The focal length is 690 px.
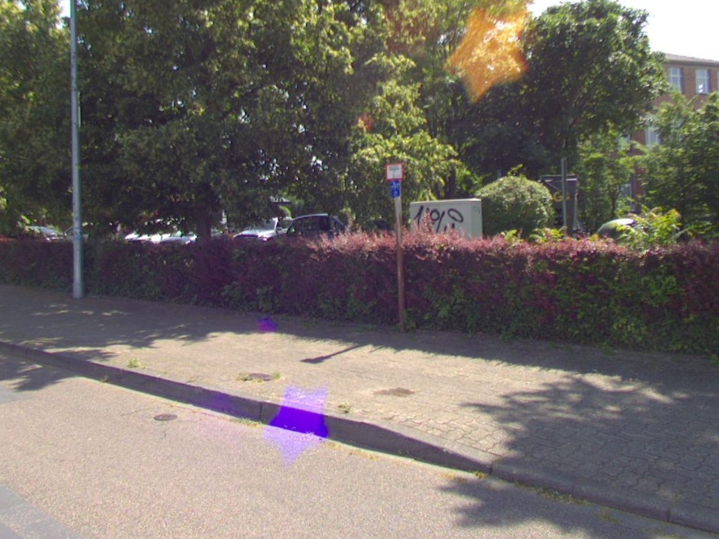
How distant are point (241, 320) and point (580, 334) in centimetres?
470

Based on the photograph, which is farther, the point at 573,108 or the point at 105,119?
the point at 573,108

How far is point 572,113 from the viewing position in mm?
20445

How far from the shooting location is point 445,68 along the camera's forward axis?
27999 mm

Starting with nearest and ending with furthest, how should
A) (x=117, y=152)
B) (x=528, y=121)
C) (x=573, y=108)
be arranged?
(x=117, y=152), (x=573, y=108), (x=528, y=121)

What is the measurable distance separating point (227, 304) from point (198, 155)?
2.68m

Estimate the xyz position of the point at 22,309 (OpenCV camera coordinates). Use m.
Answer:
(-5.72, 0.68, 11.49)

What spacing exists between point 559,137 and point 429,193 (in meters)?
10.2

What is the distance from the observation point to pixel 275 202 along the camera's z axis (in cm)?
1258

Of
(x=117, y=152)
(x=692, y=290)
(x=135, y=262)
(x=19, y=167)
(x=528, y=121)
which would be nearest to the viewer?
(x=692, y=290)

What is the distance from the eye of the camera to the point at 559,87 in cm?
2214

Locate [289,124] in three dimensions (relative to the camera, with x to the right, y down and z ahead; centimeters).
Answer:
(-111, -222, 1077)

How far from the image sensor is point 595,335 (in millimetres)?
7431

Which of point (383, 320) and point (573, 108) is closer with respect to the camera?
point (383, 320)

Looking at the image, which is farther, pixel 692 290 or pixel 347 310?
pixel 347 310

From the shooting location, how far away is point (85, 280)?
12938mm

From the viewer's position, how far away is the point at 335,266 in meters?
9.25

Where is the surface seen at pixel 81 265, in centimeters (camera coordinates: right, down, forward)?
(-525, -6, 1278)

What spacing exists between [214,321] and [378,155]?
435 centimetres

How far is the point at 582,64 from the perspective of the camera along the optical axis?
20258 mm

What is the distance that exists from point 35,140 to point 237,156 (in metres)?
4.33

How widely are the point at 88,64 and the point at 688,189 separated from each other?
28278 millimetres

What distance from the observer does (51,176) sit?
13767 millimetres
